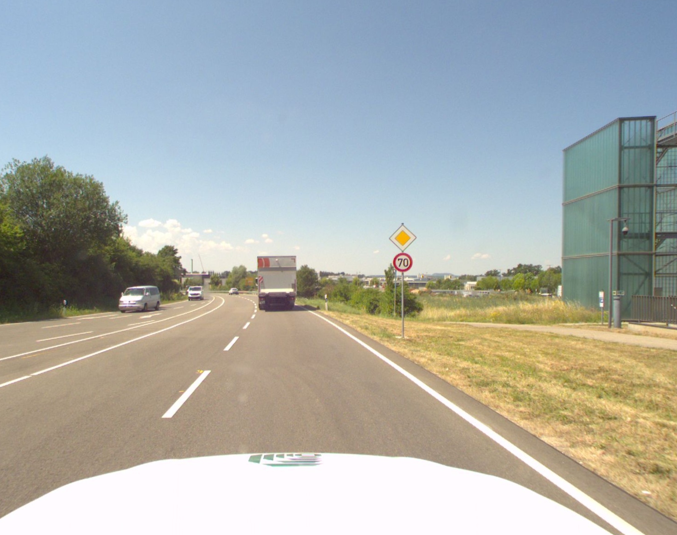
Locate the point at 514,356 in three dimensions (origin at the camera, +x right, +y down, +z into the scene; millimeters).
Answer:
(3608, 1881, 9998)

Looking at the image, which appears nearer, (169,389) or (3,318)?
(169,389)

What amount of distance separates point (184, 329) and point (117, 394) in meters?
10.6

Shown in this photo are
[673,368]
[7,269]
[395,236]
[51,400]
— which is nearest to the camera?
[51,400]

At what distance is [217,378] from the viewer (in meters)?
7.13

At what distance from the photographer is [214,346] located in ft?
36.9

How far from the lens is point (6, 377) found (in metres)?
7.08

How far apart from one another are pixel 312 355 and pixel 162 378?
11.4 feet

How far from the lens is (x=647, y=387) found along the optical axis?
23.5 feet

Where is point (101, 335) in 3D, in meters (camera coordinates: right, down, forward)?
(-8.17, 2.29, 14.23)

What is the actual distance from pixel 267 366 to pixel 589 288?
25333 millimetres

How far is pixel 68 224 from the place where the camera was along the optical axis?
31.5m

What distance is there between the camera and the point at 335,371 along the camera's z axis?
776 cm

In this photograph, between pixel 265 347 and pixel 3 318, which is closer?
pixel 265 347

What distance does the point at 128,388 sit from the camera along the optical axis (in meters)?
6.34

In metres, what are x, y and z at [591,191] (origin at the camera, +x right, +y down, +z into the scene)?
(14.01, -4.21, 27.87)

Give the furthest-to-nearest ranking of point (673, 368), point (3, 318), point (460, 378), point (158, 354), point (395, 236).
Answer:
point (3, 318) > point (395, 236) > point (158, 354) > point (673, 368) > point (460, 378)

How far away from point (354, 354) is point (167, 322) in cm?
1345

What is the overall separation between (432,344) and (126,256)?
43.0m

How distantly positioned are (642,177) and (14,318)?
34.1m

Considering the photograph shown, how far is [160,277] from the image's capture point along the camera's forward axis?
199 ft

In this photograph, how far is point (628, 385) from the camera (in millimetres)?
7219

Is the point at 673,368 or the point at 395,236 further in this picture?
the point at 395,236
